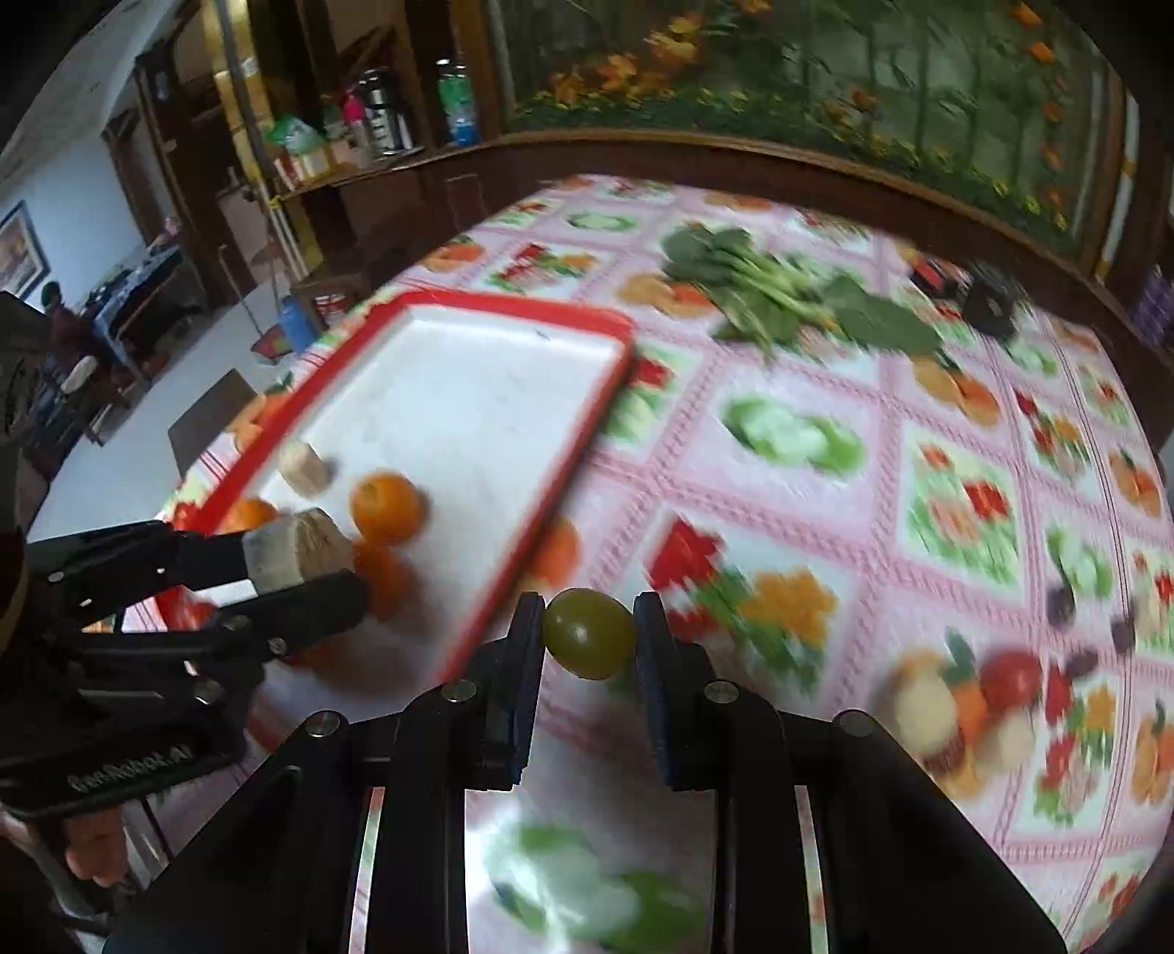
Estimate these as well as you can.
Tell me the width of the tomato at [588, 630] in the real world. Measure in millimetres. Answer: 25 millimetres.
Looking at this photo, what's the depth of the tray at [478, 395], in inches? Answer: 10.8 inches.
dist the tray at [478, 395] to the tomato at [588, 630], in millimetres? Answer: 202 millimetres.
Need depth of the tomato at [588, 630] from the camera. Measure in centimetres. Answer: 10.7 centimetres.
